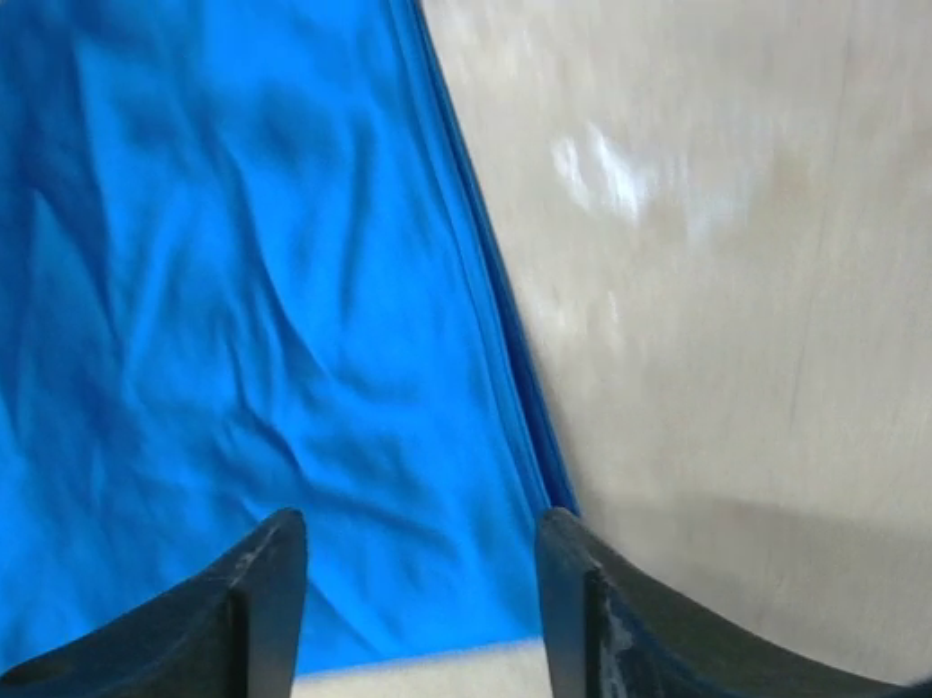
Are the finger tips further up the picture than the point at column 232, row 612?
Yes.

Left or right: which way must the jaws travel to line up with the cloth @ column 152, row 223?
Left, no doubt.

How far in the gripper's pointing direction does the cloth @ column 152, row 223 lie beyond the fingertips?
4.9 inches from the fingertips.

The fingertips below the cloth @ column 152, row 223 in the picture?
Yes.

